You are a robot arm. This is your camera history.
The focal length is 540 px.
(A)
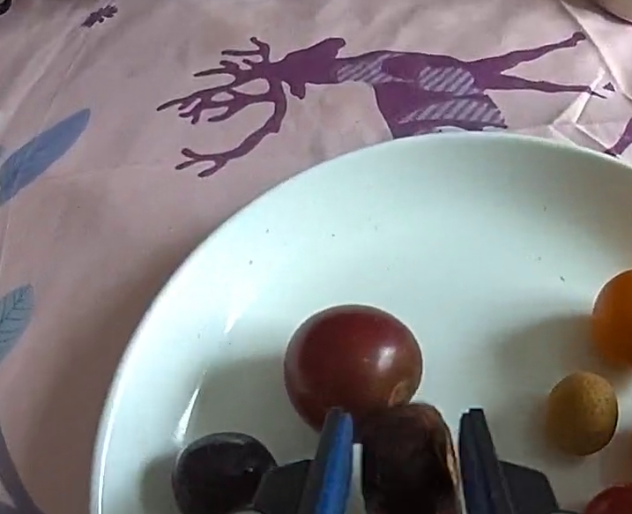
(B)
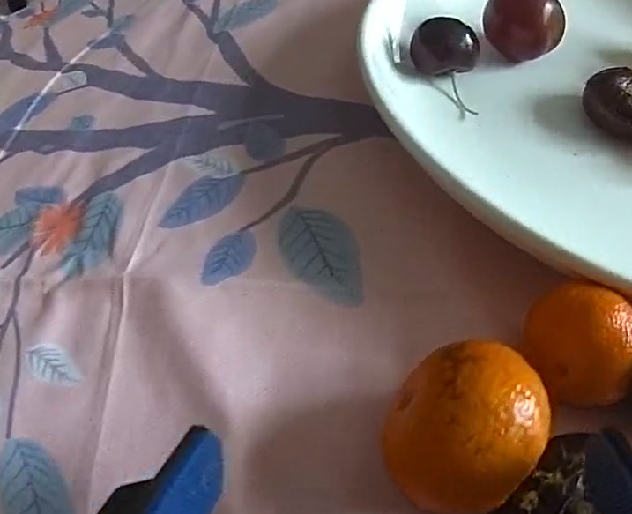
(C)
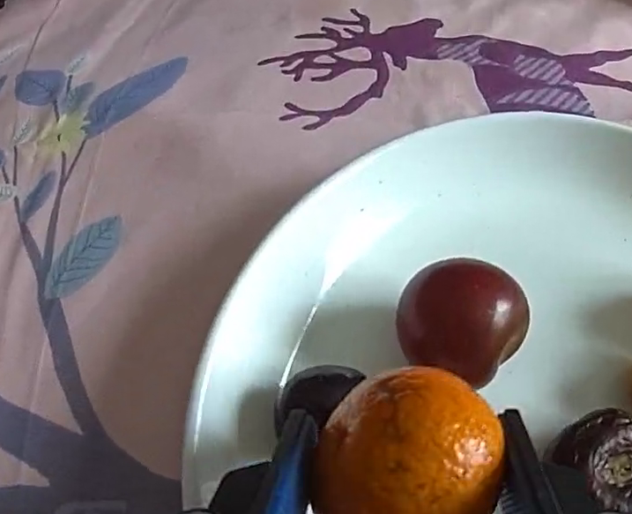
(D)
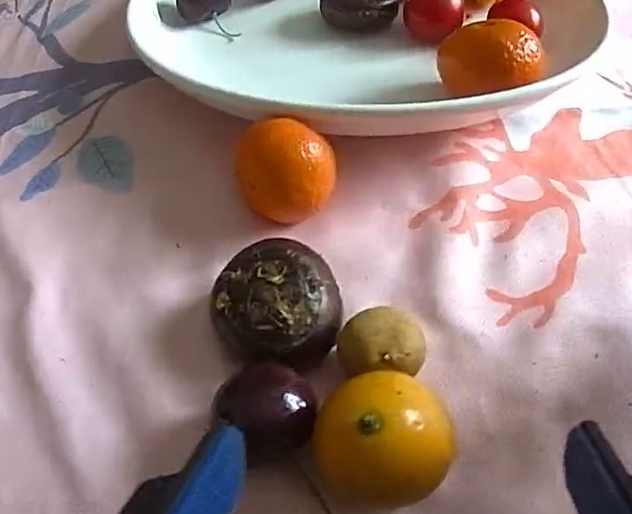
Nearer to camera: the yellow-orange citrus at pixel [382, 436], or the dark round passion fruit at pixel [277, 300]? the yellow-orange citrus
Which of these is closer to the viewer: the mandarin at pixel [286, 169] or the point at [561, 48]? the mandarin at pixel [286, 169]
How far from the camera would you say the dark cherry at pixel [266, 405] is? 5.4 in
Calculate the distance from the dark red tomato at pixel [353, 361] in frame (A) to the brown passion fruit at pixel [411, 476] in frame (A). 1.5 in
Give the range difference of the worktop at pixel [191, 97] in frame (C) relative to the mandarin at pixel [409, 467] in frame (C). 6.6 in
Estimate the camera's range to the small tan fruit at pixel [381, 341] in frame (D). 5.8 in
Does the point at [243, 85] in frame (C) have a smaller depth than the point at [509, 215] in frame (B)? no
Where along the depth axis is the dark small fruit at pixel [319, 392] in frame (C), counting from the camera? 5.6 in
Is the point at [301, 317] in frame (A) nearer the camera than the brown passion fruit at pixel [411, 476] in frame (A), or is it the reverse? the brown passion fruit at pixel [411, 476] in frame (A)
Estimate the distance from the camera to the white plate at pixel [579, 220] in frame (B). 7.2 in
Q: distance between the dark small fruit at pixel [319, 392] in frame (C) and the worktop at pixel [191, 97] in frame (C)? 6.9 in
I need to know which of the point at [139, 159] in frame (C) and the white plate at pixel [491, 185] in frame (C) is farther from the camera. the point at [139, 159] in frame (C)
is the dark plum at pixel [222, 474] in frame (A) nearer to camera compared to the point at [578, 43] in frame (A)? yes
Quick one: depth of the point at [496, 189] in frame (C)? 7.8 in
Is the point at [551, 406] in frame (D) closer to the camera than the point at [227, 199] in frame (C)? yes
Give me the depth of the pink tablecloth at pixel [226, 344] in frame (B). 6.7 in
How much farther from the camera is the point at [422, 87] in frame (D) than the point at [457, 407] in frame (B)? 4.7 in
